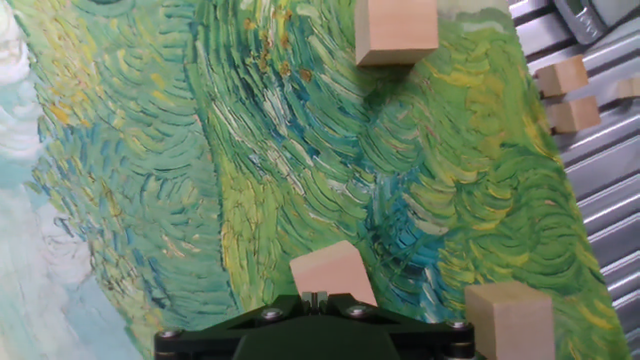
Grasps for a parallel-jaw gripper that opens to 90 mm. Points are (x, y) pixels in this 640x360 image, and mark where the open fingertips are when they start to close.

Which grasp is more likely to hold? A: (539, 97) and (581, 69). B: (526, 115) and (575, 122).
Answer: A

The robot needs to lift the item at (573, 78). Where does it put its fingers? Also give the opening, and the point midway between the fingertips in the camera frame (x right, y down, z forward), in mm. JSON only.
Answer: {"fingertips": [[532, 101], [588, 69]], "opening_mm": 70, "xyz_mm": [241, -91, 459]}

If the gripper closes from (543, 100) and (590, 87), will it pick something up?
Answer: No

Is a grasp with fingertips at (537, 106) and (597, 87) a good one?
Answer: No

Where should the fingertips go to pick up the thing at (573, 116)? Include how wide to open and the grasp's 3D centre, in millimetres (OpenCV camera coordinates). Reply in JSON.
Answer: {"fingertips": [[539, 119], [602, 114]], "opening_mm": 70, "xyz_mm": [253, -60, 462]}

